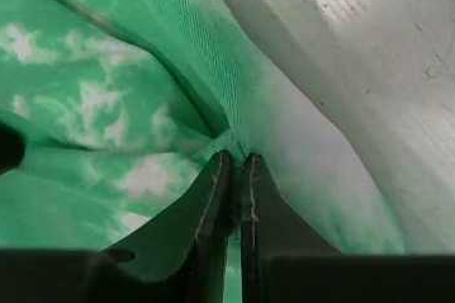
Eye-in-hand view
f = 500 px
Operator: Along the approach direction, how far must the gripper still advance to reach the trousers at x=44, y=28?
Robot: approx. 0.061 m
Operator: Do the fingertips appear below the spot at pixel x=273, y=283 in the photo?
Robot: no
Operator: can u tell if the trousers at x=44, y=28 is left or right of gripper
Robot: left
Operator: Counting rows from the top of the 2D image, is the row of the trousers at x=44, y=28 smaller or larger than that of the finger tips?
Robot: smaller
